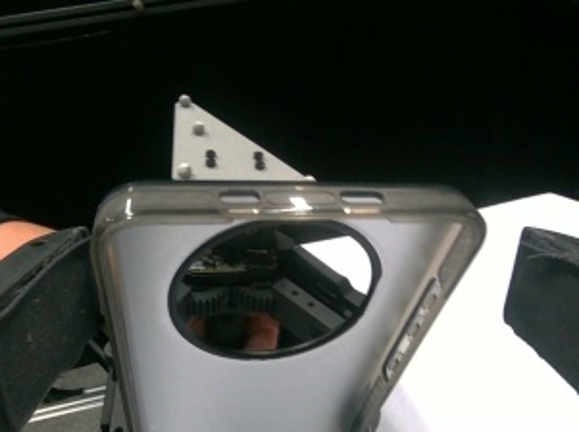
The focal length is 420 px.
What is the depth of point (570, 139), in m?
1.321
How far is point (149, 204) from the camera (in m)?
0.077
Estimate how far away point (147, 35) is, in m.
0.964
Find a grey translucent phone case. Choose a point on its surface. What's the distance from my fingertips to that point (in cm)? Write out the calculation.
Where the fingertips would meet: pixel (299, 254), depth ≈ 11.2 cm
Grey translucent phone case: pixel (208, 384), depth ≈ 12.3 cm
Ahead = object depth - fingertip depth = 12.3 - 11.2 = 1.1 cm
Right of the fingertips ≈ -2.6 cm
Down from the fingertips ≈ 3.9 cm
Distance = √(ahead² + right² + down²) = √(1.1² + (-2.6)² + 3.9²) = 4.8 cm
